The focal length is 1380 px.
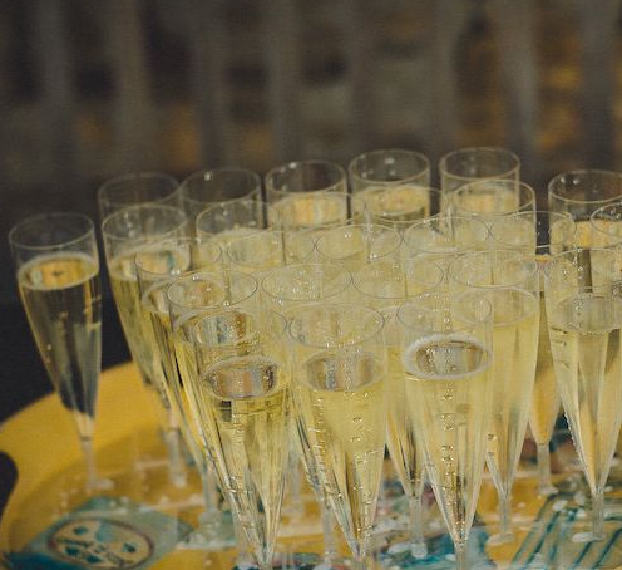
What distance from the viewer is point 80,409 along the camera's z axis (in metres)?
1.33

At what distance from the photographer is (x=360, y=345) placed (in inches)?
38.8

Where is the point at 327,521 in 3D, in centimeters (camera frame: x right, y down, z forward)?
(1, 20, 116)

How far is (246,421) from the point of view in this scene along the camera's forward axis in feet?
3.33

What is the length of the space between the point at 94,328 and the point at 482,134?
7.48 feet

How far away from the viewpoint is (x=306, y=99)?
345 centimetres

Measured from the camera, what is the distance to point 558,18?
3330 mm

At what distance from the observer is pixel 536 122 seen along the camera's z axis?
298 cm

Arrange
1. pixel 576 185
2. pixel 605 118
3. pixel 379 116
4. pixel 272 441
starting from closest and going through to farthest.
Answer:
pixel 272 441 < pixel 576 185 < pixel 605 118 < pixel 379 116

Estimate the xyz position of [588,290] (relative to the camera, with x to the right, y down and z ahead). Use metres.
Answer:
(0.22, 0.00, 1.11)

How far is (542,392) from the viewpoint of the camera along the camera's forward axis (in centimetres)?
118

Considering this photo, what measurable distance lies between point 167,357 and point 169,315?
8cm

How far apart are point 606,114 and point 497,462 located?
1.94m

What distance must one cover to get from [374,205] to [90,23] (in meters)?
2.25

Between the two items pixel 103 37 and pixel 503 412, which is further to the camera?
pixel 103 37

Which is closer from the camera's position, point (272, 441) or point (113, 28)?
point (272, 441)

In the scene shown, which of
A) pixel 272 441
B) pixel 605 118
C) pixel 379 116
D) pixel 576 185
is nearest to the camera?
pixel 272 441

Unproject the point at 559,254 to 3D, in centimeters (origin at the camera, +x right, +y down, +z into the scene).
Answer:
(21, -3, 116)

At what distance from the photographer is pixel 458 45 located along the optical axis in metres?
3.39

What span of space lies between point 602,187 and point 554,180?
0.05 metres

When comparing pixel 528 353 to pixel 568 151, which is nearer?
pixel 528 353

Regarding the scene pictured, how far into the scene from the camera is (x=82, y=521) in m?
1.27

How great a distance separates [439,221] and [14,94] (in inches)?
96.4
